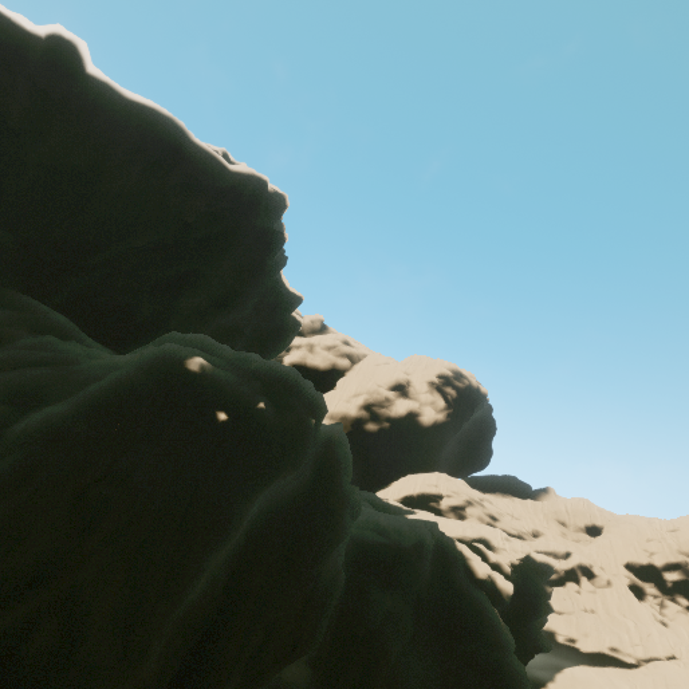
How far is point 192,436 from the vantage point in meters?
12.1

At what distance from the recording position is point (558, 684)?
44571mm

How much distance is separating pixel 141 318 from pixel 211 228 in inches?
330

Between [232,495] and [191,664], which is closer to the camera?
[232,495]

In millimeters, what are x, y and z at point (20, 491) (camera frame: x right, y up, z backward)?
(-7514, -3382, -9636)

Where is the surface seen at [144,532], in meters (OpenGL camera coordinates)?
(-5.08, -4.72, -10.74)

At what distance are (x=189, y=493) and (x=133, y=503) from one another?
1.48m

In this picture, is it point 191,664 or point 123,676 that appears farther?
point 191,664

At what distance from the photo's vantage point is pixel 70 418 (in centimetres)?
1101

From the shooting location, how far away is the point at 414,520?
27.3 meters

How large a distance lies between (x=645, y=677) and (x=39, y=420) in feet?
177

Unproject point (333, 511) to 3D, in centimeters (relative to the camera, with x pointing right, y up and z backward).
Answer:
(-51, -645, -1707)

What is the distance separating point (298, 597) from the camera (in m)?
15.9

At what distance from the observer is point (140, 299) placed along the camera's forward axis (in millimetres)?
27495

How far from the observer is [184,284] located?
28123 mm

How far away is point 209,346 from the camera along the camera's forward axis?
18871mm

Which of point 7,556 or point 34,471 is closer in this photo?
point 7,556

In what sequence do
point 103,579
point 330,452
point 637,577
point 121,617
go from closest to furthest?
1. point 103,579
2. point 121,617
3. point 330,452
4. point 637,577

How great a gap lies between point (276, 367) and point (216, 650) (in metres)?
10.1

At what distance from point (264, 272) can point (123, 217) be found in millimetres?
14129

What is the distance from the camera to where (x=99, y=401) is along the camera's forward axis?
12.0 m

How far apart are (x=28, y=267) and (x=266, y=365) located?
16.9 m

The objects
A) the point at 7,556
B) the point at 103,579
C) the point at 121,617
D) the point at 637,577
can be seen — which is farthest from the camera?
the point at 637,577
